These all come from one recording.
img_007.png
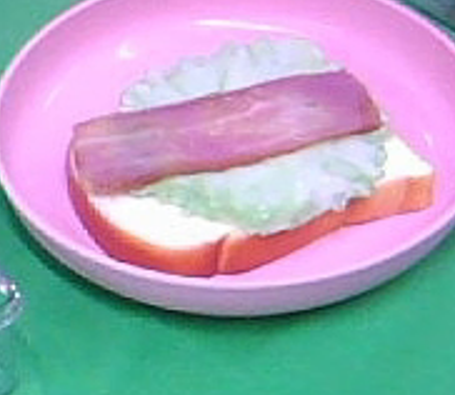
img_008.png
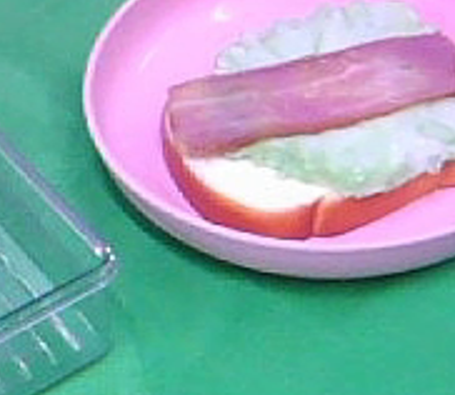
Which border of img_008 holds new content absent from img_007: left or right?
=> left
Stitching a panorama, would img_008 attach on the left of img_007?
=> yes
